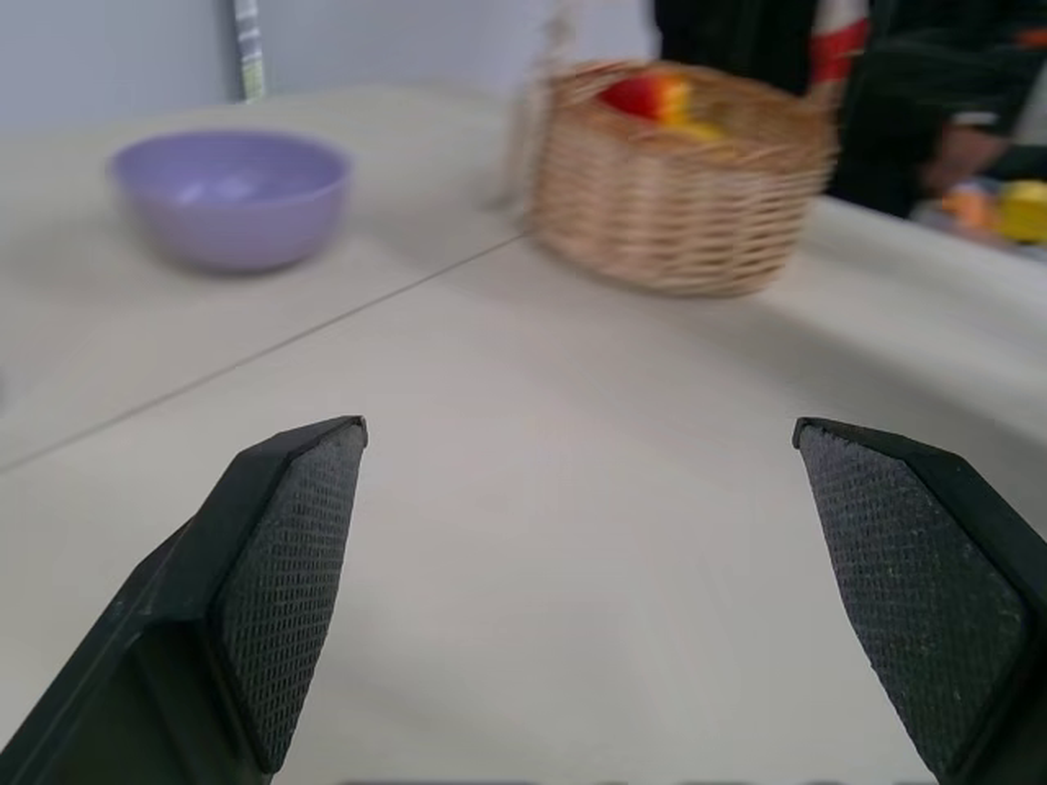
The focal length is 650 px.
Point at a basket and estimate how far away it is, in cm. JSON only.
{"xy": [681, 195], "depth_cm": 37.3}
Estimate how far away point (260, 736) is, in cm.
6.6
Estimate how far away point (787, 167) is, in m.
0.379
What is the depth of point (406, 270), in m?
0.399
